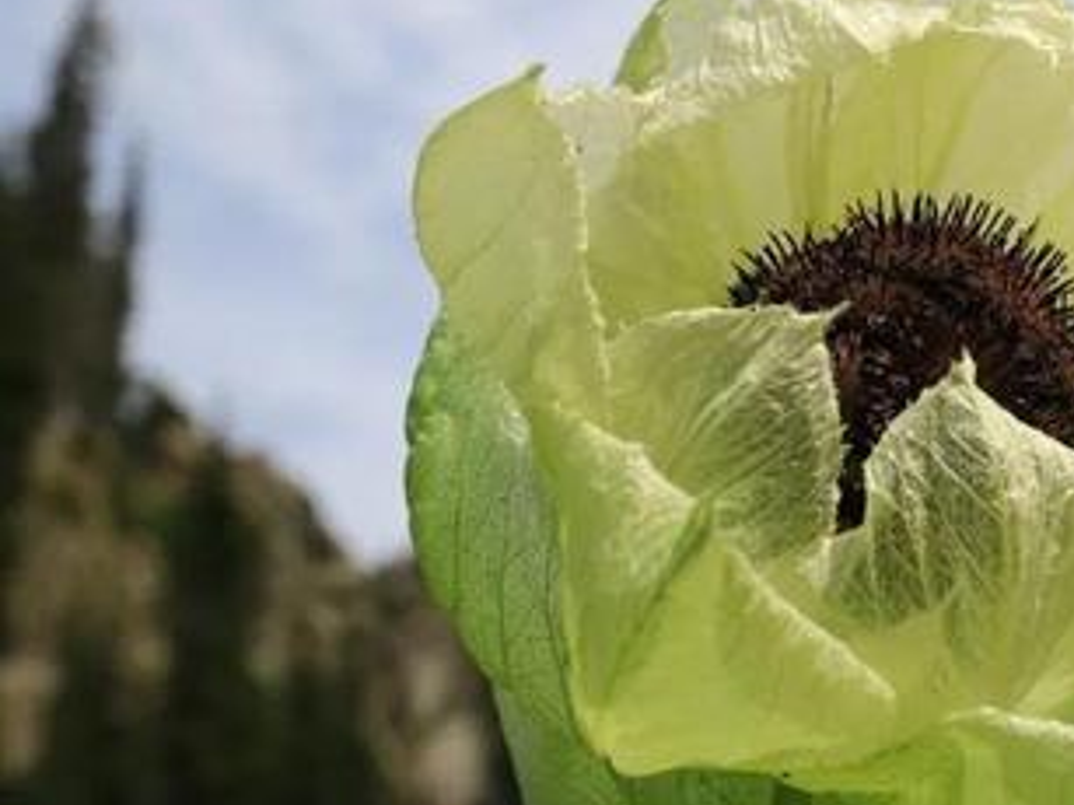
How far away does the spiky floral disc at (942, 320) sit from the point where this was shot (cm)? 55.1 cm.
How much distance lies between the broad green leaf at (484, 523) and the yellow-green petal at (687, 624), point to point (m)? 0.041 m.
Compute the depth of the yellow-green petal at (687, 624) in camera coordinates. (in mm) 483 mm.
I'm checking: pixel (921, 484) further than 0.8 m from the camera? No.
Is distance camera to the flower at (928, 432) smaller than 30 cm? No.
